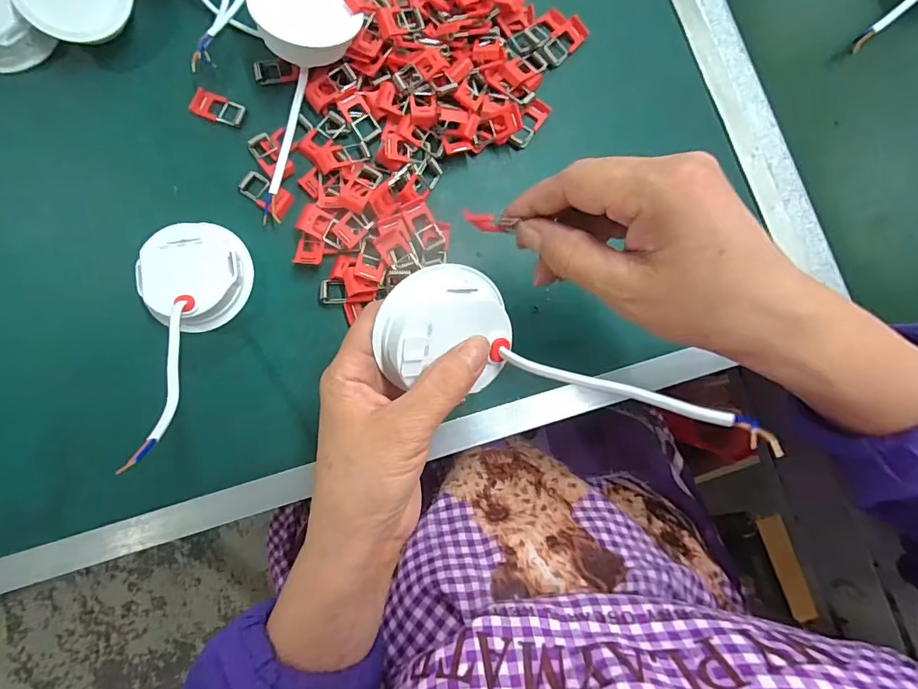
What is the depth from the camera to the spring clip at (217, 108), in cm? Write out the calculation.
Opposite edges: (191, 99), (244, 119)
Real size across the view ≈ 4.0 cm
Size in the image = sqrt((244 - 191)^2 + (119 - 99)^2) = 57 px
Focal length ≈ 470 px
Depth = focal length * real size / size in the image = 470 * 4.0 / 57 = 33.0 cm
